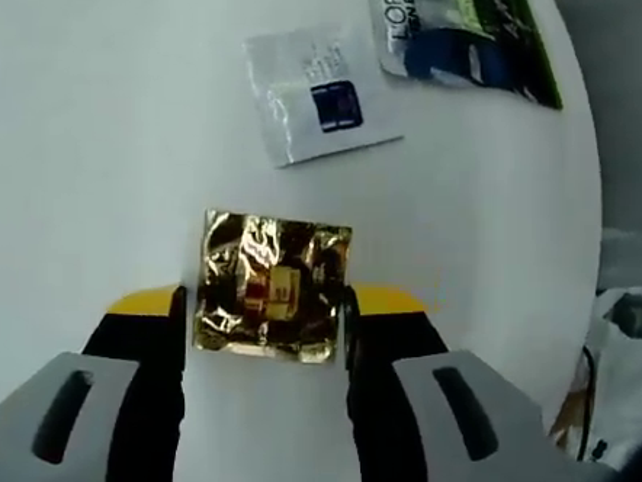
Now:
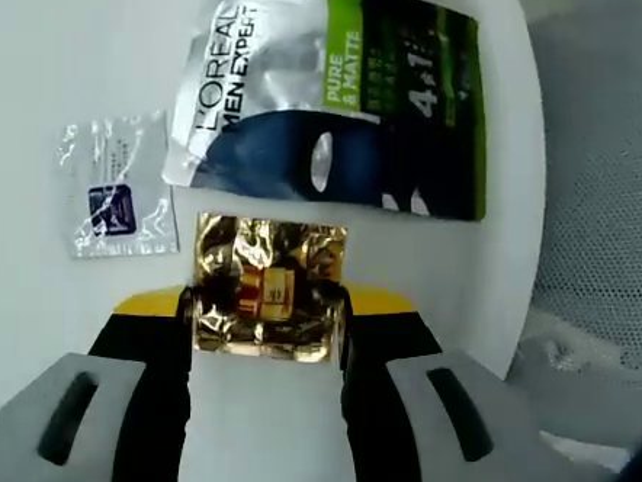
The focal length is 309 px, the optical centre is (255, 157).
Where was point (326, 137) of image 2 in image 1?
[472, 47]
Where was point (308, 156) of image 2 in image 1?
[467, 58]
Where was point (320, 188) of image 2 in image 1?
[477, 78]
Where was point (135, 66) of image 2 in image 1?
out of view
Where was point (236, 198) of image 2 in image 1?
[432, 87]
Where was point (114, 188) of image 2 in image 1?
[332, 84]
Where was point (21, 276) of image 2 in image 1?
[203, 207]
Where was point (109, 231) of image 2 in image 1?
[334, 125]
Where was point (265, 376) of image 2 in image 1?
[474, 247]
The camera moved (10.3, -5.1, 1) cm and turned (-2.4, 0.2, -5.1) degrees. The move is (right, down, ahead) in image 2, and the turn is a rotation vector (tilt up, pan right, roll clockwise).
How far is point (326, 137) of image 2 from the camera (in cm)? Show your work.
Same point in image 1: (472, 47)
Lens distortion: too large to triangulate
Estimated depth: about 12.9 cm
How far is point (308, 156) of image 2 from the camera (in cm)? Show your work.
Same point in image 1: (467, 58)
Lens distortion: too large to triangulate
Estimated depth: about 12.9 cm
